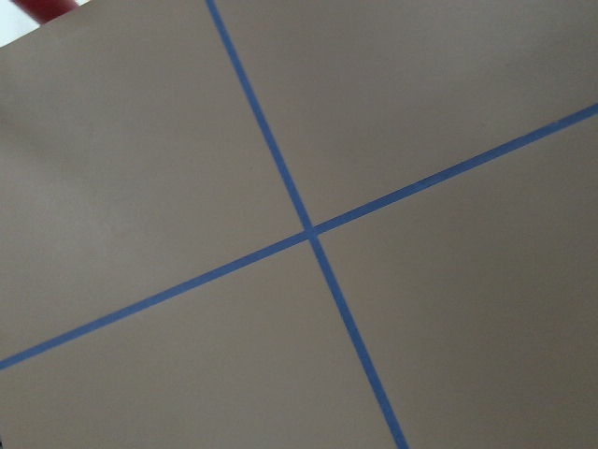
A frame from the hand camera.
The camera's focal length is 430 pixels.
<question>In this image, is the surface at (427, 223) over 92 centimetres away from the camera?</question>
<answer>no</answer>
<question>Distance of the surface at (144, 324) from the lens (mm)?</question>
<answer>I'd say 464 millimetres.</answer>
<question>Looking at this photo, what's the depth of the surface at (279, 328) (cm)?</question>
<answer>The surface at (279, 328) sits about 43.9 centimetres away.</answer>
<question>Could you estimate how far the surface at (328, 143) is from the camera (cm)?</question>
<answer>46.5 centimetres from the camera.</answer>
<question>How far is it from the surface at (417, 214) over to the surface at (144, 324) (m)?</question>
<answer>They're about 0.308 metres apart.</answer>
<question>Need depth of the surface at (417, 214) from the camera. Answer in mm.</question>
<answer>Its depth is about 436 millimetres.</answer>
